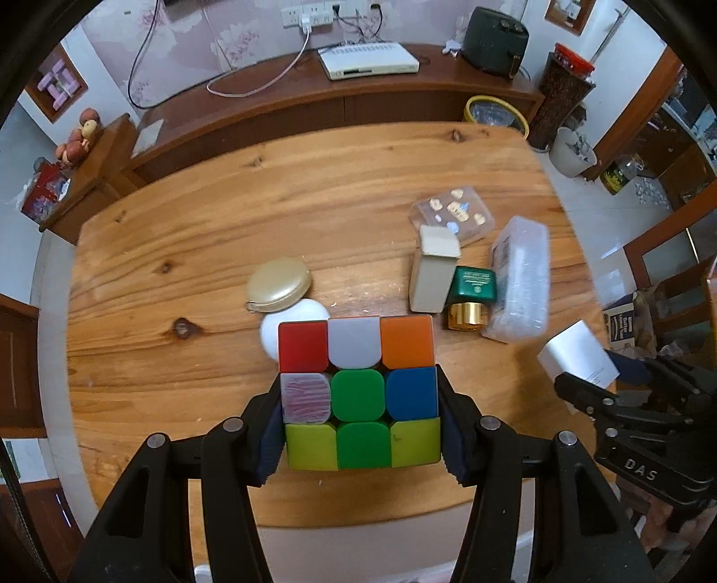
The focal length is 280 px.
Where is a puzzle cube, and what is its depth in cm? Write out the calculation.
Pixel: (357, 390)
Edges: (331, 396), (384, 395)
Size in the image = √((384 - 331)² + (396 - 395)²) = 53 px
Physical size ≈ 1.6 cm
Depth = focal length × physical size / size in the image = 280 × 1.6 / 53 = 8.5 cm
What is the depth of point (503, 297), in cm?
16.8
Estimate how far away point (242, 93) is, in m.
0.691
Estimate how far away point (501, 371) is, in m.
0.200
